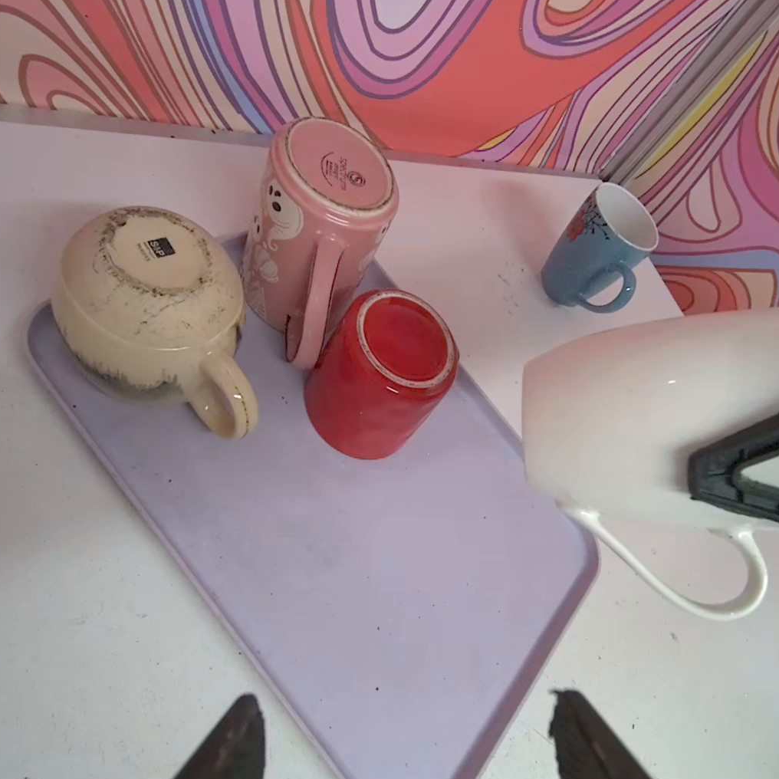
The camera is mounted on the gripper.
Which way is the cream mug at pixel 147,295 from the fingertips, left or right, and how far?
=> Around 13.1 cm to the left.
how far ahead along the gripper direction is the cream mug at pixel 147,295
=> It's 20.4 cm.
